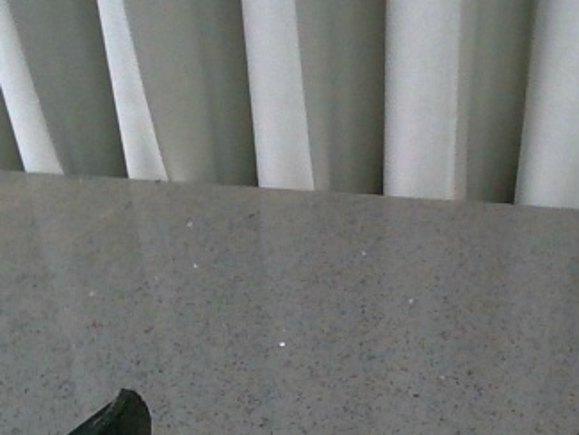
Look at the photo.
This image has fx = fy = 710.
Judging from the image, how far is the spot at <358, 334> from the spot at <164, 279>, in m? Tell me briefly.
About 0.18 m, straight-line.

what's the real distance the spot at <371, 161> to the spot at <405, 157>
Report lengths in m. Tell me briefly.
Estimated: 0.05 m.

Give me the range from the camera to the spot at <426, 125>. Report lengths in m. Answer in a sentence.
The depth is 0.67 m.

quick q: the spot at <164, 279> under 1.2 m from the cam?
yes

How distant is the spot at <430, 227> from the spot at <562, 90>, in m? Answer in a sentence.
My estimate is 0.17 m.

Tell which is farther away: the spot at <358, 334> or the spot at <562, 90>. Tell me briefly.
The spot at <562, 90>, I'd say.

